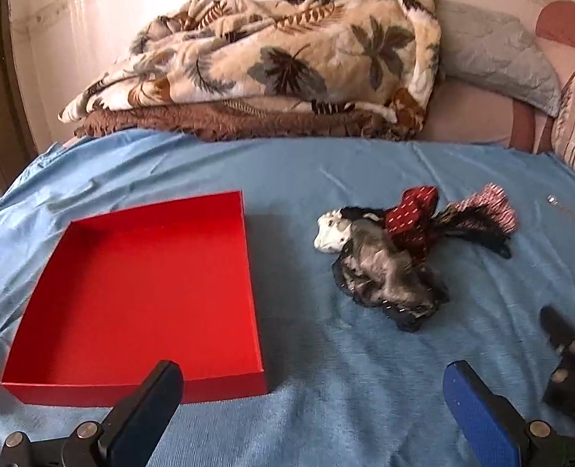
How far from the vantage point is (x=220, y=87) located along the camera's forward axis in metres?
0.541

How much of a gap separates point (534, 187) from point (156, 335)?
2.104 feet

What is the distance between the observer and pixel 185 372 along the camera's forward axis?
209mm

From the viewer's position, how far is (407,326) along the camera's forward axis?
221mm

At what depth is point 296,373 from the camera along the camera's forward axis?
0.209m

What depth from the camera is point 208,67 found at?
0.546m

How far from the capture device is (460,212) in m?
0.315

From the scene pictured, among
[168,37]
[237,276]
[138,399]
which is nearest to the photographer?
[138,399]

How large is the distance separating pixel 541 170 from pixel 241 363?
715 millimetres

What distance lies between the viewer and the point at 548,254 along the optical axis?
0.979 feet

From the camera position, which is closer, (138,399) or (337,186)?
(138,399)

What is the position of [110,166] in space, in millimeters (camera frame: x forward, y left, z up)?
(532, 354, 143)

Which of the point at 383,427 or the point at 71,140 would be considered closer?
the point at 383,427

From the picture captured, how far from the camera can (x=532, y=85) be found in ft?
1.597

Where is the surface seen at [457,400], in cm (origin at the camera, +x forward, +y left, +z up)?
(8.2, -5.8, -5.7)

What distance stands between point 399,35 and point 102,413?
71.4 cm

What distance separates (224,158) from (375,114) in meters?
0.312

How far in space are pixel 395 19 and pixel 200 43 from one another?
0.405m

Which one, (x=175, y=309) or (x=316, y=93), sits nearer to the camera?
(x=175, y=309)

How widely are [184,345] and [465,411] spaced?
0.693ft

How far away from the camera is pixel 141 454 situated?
0.066 metres

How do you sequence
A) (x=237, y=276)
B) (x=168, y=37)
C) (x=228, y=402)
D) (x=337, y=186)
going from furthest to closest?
(x=168, y=37) > (x=337, y=186) > (x=237, y=276) > (x=228, y=402)

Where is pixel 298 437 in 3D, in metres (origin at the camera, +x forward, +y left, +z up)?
(0.168, -0.005, -0.132)
